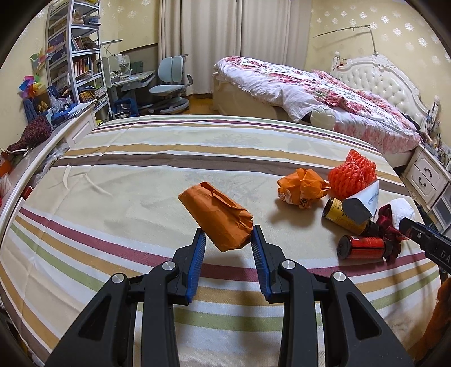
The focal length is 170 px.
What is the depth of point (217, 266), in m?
0.13
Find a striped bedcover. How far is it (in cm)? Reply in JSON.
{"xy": [141, 175], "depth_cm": 20.8}
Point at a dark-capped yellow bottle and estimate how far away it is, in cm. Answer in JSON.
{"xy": [342, 216], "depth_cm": 14.7}
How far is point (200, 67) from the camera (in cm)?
212.5
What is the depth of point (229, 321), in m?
0.10
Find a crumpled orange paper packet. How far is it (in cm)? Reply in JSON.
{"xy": [217, 214], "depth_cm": 10.5}
